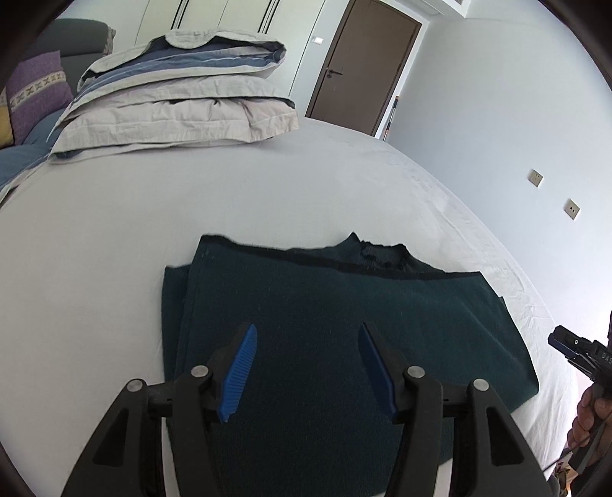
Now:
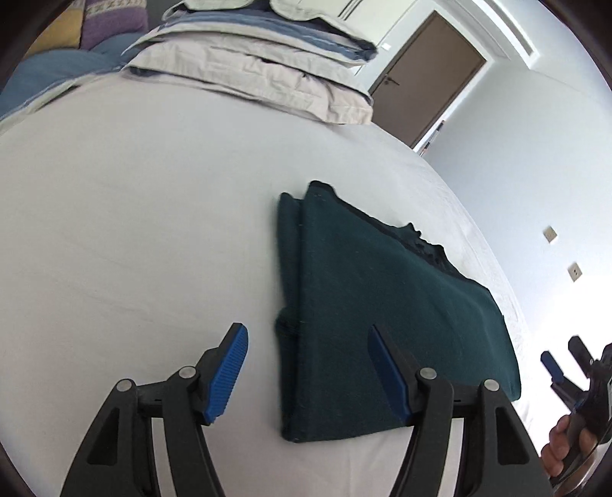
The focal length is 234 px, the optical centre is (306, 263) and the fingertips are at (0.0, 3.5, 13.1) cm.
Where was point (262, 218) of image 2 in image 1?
[152, 303]
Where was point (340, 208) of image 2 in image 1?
[239, 257]
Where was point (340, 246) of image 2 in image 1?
[236, 308]
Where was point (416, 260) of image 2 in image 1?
[363, 283]
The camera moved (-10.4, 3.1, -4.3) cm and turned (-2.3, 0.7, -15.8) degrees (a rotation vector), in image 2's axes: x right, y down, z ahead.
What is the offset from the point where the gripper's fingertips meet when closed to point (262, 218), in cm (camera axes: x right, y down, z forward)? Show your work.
In image 1: (152, 303)
Lens distortion: too large to triangulate
Depth ≈ 22.6 cm
Right of the camera ≈ -4.4 cm
Down from the camera ≈ -4.5 cm
From the fingertips = (right, down, depth) − fingertips = (-4.4, -4.5, 22.6) − (0.0, 3.5, 13.1) = (-4.4, -8.0, 9.5) cm
Would the fingertips close on that exact spot? no
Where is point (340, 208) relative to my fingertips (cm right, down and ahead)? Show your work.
In image 1: (239, 257)
Lens distortion: small
Corrected for the turn = (239, 257) rotated by (2.3, -0.7, 15.8) degrees = (241, 229)
Disparity in x = 241 − 340 = -99 px
Pixels from centre = 241 − 306 = -65 px
Depth = (focal length × move right − pixels from centre × move ahead) ÷ disparity = (234 × (-10.4) − (-65) × (-4.3)) ÷ (-99) = (-2433.6 − 279.5) ÷ (-99) = -2713.1 ÷ (-99) = 27.4 cm
Right of the camera ≈ 4.1 cm
Down from the camera ≈ -6.7 cm
From the fingertips = (right, down, depth) − fingertips = (4.1, -6.7, 27.4) − (0.0, 3.5, 13.1) = (4.1, -10.2, 14.3) cm
Would the fingertips close on that exact spot? no
